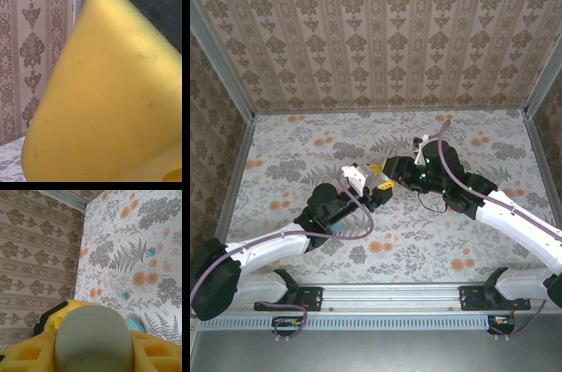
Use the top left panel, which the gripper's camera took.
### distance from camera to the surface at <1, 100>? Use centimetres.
~73.0 centimetres

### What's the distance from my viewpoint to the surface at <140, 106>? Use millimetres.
~48 millimetres

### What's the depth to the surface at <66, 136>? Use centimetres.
~5.9 centimetres

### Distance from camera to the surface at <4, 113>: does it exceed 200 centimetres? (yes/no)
no

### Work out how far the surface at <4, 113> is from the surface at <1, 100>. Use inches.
~1.1 inches

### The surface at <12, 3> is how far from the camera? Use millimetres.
~703 millimetres

